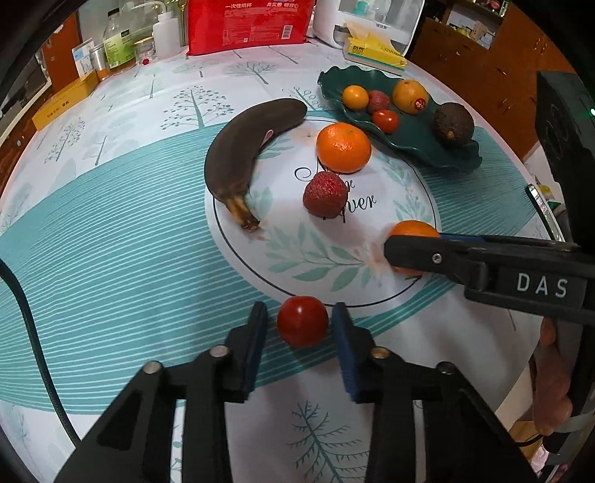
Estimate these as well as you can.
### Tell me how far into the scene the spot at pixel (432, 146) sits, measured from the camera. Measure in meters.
About 0.227m from the camera.

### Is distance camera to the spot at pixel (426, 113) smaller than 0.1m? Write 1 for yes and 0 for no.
0

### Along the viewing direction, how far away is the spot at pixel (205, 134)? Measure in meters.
Somewhere near 0.190m.

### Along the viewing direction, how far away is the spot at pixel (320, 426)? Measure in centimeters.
10.3cm from the camera.

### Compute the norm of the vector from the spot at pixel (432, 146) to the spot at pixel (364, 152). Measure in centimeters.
roughly 14.4cm

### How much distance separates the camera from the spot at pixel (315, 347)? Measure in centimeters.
Looks like 12.4cm.

